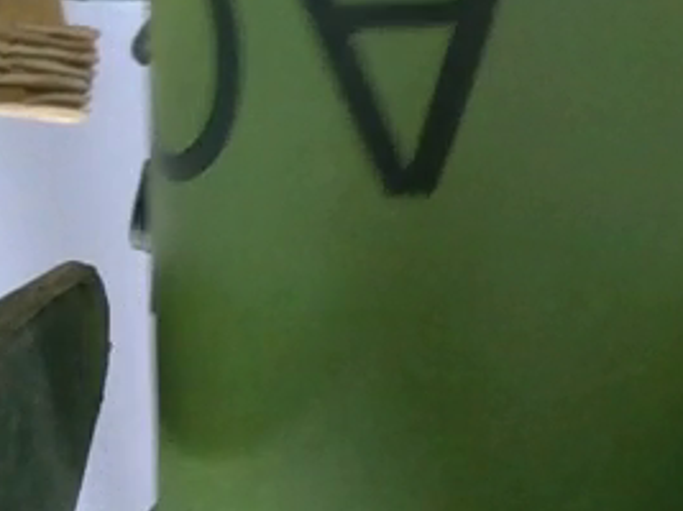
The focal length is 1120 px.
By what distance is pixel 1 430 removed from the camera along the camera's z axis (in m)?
0.12

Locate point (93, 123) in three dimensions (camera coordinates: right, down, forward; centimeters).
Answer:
(-17.1, -9.3, 78.9)

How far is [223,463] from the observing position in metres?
0.12

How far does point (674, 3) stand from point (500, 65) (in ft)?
0.07

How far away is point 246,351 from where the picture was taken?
0.12 meters

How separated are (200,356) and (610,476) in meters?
0.04

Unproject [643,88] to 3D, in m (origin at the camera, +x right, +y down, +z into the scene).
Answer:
(0.031, -0.017, 0.109)

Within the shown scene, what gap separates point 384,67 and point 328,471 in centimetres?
4.0

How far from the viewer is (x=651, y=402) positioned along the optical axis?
11.3 cm

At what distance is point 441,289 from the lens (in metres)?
0.11

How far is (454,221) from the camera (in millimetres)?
107

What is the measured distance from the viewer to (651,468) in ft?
0.37

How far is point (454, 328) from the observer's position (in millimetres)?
108

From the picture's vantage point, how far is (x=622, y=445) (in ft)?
0.37

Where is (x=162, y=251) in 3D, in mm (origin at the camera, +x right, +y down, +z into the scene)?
(-20, -1, 127)
